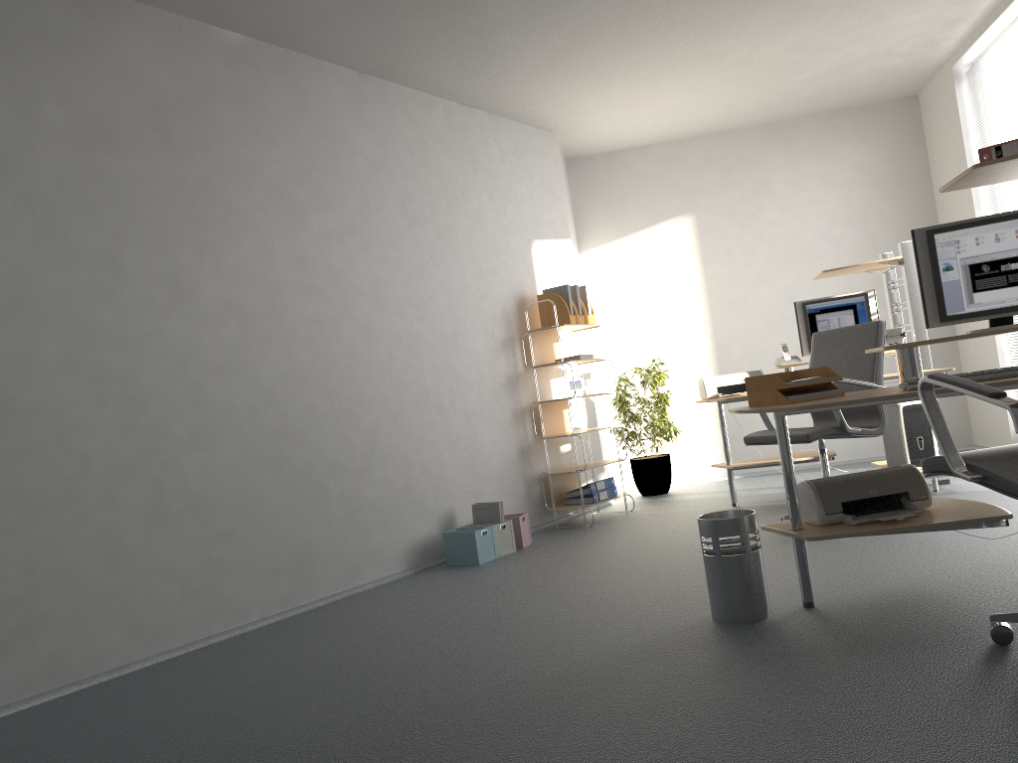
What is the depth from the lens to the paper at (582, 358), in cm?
637.5
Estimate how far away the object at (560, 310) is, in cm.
626.6
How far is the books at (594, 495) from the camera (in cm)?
625.6
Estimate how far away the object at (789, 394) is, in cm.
332.8
